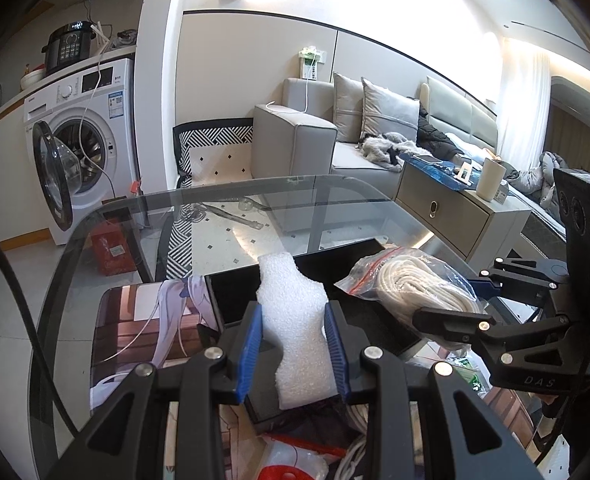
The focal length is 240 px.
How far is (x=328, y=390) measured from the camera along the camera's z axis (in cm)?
9.6

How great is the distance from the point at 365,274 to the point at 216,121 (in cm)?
151.0

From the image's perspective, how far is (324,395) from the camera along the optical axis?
0.095 metres

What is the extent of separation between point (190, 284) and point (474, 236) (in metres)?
0.778

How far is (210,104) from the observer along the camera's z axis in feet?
4.138

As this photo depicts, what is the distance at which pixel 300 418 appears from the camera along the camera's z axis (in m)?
0.156

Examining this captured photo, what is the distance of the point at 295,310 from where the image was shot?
12.2 cm

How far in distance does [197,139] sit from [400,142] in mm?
1258

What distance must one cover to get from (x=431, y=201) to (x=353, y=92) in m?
0.918

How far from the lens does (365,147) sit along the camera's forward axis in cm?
113.0

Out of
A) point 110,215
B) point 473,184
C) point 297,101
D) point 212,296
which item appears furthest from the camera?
point 297,101

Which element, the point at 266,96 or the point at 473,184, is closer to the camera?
the point at 473,184

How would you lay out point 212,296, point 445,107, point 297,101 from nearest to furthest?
point 212,296 → point 297,101 → point 445,107

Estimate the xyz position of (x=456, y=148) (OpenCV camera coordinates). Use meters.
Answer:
(1.127, -0.645, 1.282)

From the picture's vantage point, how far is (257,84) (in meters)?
1.278

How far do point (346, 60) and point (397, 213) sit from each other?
150.9 centimetres

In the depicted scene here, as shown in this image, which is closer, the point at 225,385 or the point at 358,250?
the point at 225,385

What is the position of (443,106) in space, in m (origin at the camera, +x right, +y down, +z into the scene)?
(1.363, -1.236, 1.613)

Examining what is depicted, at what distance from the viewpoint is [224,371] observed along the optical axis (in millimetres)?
72

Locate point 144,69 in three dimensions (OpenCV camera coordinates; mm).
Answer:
(-602, -693, 621)

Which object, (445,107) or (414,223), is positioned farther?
(445,107)

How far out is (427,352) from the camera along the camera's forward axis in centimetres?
21.3

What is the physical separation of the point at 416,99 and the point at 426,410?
2327 millimetres
